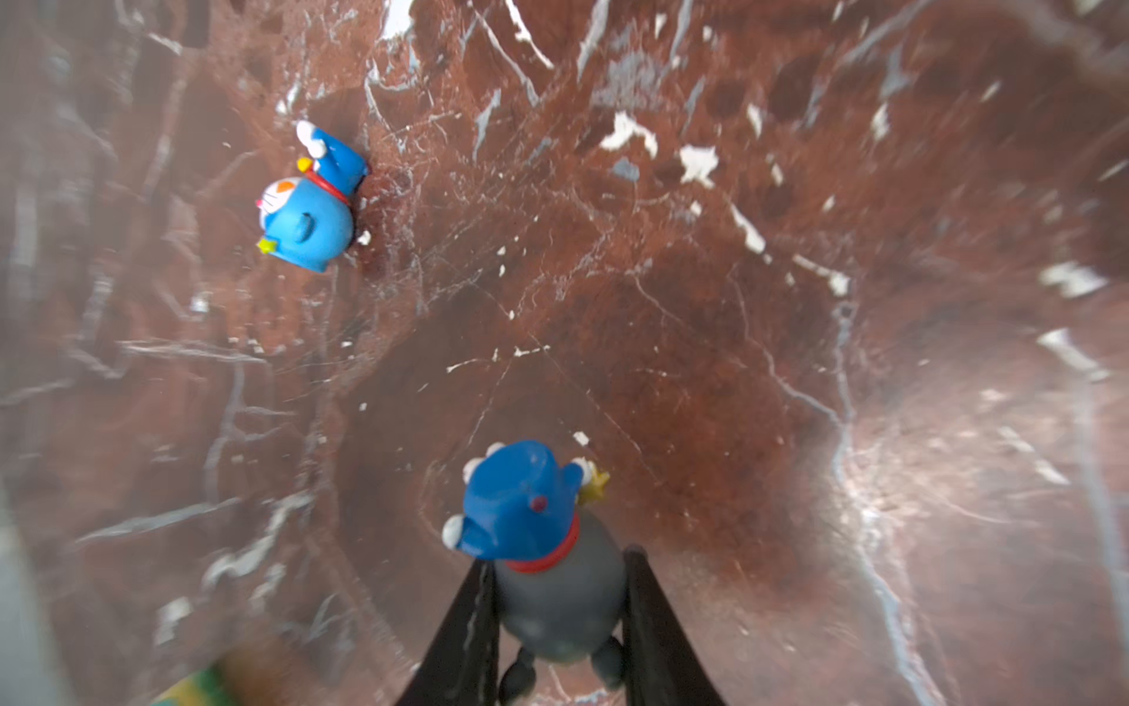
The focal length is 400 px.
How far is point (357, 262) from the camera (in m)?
0.163
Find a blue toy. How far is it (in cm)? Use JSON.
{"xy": [309, 210], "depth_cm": 13.9}
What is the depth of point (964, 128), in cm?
8.7
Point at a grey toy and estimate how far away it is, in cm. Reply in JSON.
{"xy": [519, 502], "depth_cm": 7.6}
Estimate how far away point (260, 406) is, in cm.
19.5
